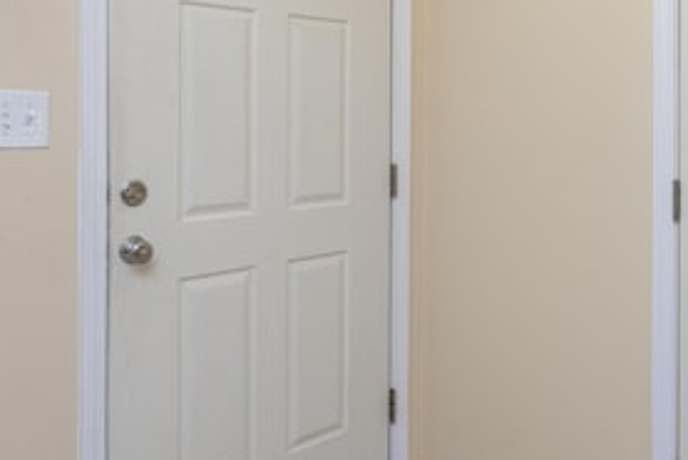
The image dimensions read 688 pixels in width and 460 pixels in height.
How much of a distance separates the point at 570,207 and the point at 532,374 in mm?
529

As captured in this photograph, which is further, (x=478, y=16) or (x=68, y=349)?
(x=478, y=16)

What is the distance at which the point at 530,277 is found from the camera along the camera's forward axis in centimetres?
215

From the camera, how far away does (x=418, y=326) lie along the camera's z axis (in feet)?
8.24

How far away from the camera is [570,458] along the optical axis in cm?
211

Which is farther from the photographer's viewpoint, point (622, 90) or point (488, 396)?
point (488, 396)

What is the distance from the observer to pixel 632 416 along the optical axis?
6.33ft

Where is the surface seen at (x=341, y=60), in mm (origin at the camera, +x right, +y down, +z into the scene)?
(3, -528, 2218)

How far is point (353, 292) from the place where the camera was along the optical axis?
2.35 metres

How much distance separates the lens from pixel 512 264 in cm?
220

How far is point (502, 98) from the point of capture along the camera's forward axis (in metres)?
2.16

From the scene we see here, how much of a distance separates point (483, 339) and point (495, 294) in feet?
0.52

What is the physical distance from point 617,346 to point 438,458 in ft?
2.75

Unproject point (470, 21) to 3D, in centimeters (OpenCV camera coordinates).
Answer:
(41, -68, 223)

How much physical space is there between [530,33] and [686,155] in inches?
24.0

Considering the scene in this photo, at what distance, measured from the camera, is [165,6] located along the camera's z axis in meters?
1.86

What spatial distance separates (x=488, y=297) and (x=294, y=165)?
74 cm

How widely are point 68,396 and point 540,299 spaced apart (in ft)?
4.10

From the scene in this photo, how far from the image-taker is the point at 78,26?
1744 millimetres

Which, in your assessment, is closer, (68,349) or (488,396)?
(68,349)

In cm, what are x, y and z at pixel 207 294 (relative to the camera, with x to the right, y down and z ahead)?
(-34, 16, 205)
